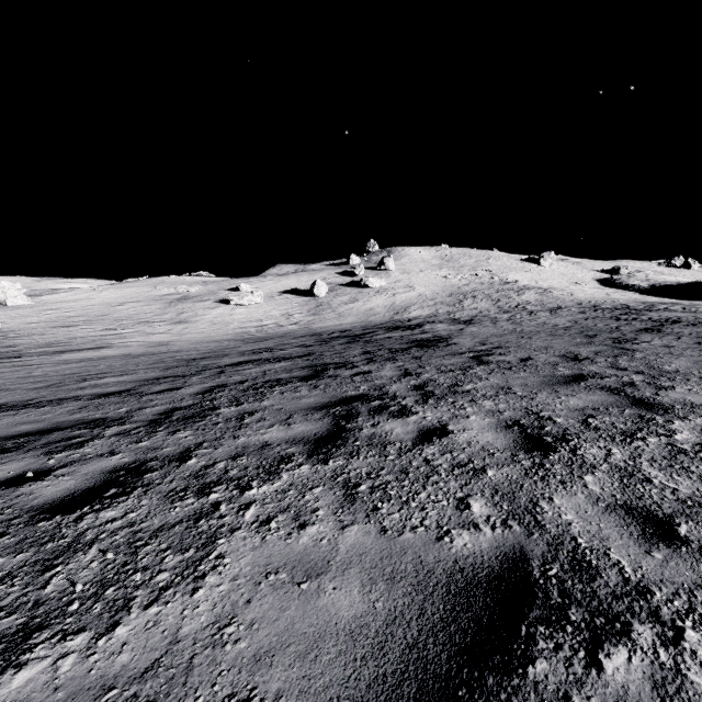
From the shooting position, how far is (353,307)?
38188 millimetres

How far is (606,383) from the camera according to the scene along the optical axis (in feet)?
19.0

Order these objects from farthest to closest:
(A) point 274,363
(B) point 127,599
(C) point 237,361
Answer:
(C) point 237,361
(A) point 274,363
(B) point 127,599

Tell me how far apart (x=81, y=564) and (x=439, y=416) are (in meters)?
3.73

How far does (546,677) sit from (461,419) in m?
3.15

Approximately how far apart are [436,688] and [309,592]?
2.34 feet

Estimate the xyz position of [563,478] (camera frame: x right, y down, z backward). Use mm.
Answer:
(1692, 1019, -2799)

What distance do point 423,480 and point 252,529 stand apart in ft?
4.51

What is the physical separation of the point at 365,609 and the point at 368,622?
72 millimetres

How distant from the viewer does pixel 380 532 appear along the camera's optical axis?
225 centimetres

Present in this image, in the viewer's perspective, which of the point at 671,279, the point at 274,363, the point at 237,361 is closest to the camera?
the point at 274,363

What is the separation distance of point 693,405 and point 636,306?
90.4 ft

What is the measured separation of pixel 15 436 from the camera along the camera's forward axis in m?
4.70

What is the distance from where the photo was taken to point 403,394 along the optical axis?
19.2 ft

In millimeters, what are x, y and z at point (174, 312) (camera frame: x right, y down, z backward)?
(-17868, -3952, -35625)

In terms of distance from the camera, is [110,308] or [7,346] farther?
[110,308]

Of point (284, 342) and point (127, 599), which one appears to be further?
point (284, 342)

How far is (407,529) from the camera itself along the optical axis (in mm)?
2268

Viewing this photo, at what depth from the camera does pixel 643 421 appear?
396 centimetres

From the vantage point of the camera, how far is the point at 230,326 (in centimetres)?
3191

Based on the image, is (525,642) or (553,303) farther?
(553,303)

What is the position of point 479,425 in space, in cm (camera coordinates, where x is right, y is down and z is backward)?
(152, 88, -415)

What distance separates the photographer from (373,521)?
237 cm
